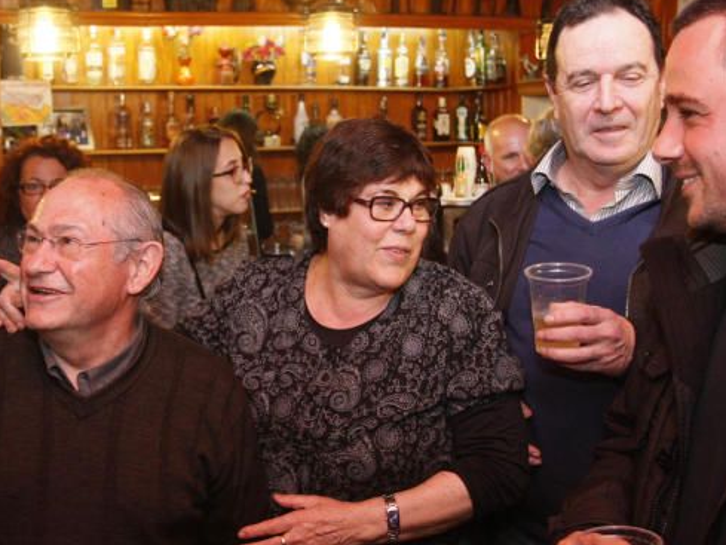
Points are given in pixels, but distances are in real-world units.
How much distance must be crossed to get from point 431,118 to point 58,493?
7.53 meters

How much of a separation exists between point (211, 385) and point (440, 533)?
23.2 inches

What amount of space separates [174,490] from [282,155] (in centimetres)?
681

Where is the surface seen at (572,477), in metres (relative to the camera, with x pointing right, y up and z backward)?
(0.48, -0.48, -2.23)

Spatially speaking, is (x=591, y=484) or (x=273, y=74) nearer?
(x=591, y=484)

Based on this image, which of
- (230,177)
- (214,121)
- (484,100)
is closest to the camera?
(230,177)

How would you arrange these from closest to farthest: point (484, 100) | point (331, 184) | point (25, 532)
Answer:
point (25, 532) < point (331, 184) < point (484, 100)

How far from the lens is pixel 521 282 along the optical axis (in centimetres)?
236

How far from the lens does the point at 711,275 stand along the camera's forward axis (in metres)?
1.75

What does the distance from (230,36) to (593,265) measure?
21.0ft

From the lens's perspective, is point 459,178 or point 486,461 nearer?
point 486,461

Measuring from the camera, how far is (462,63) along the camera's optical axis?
9.01 metres

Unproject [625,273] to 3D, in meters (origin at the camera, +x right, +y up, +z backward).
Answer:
(0.62, 0.00, -2.29)

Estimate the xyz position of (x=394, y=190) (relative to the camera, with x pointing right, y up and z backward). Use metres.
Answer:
(0.07, 0.18, -2.12)

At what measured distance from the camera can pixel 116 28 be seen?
7729 mm

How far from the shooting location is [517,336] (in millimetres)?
2326

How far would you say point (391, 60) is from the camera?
8.69 metres

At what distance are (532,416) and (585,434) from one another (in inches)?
5.0

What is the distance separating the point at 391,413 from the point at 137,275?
617mm

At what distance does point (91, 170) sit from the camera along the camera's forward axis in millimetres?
2166

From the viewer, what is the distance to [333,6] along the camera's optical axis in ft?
21.1

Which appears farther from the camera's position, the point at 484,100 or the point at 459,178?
the point at 484,100

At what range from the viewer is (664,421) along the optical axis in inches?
66.8
